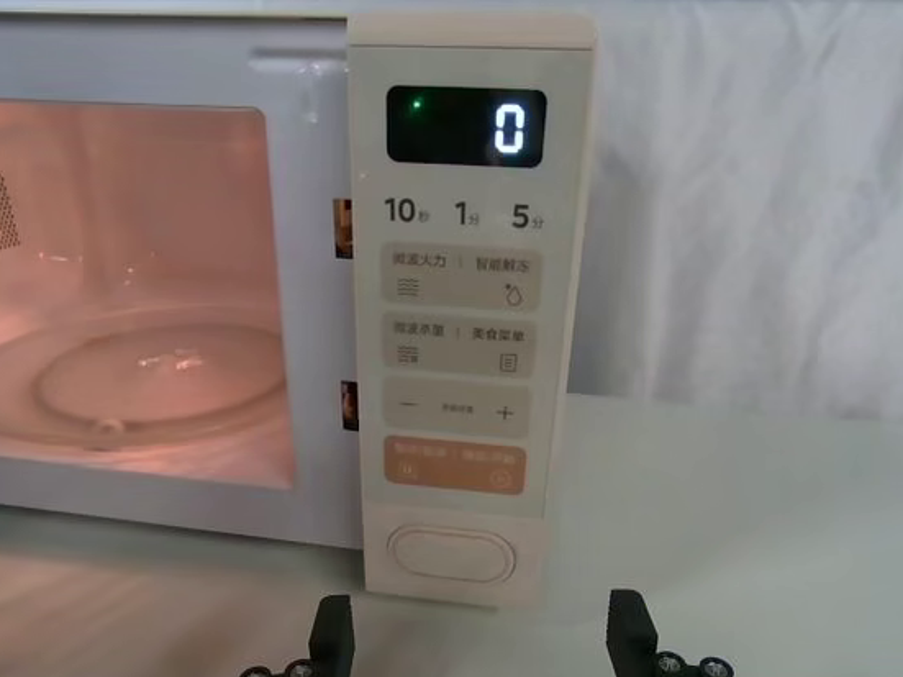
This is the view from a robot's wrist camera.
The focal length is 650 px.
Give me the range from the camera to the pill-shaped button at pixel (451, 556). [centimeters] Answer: 28.8
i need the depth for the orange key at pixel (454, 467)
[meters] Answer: 0.268
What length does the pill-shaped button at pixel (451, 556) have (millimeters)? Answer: 58
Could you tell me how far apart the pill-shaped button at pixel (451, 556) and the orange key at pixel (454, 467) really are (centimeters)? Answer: 4.6
